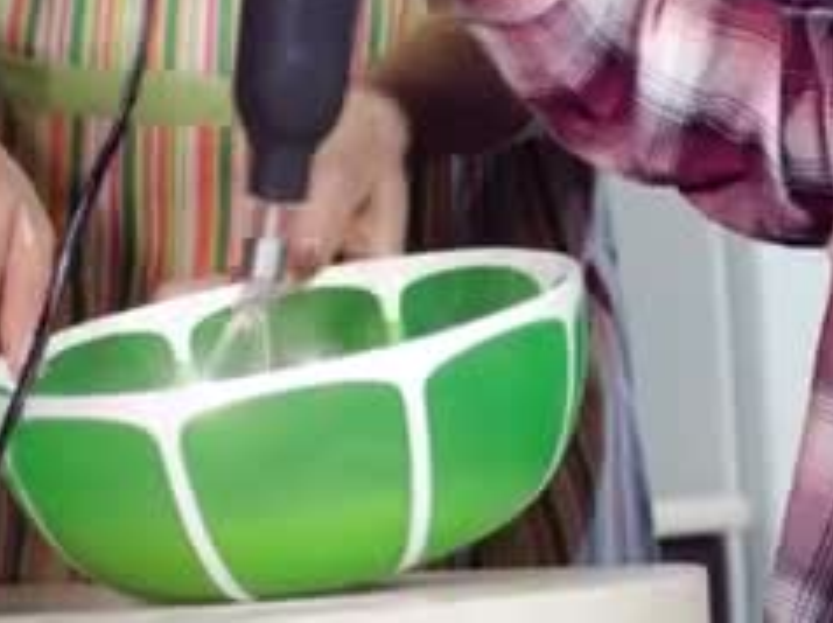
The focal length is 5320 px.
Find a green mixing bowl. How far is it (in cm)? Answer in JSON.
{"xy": [306, 425], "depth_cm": 217.9}
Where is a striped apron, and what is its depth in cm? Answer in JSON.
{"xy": [78, 5], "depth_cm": 255.3}
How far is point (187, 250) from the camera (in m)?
2.570
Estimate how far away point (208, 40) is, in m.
2.555
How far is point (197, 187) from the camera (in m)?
2.570
